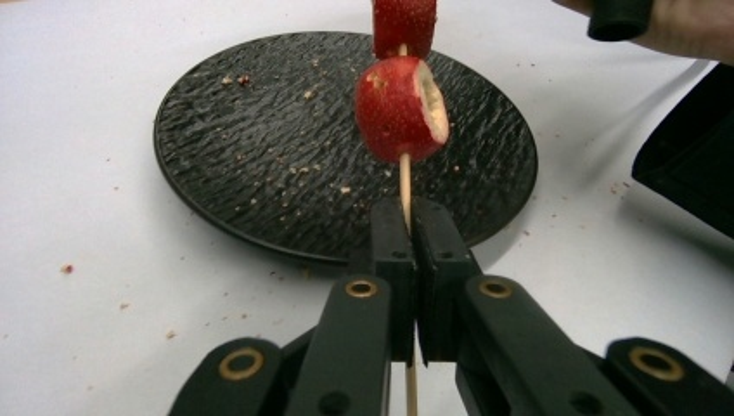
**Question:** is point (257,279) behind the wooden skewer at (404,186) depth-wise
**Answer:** yes

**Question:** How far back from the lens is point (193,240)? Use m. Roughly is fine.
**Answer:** 0.17 meters.

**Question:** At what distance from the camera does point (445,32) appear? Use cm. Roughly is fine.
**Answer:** About 36 centimeters.

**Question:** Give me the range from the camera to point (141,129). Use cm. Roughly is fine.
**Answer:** Maybe 22 centimeters.

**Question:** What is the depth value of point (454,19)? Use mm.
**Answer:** Roughly 387 millimeters.

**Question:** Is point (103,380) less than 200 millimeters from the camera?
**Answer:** yes

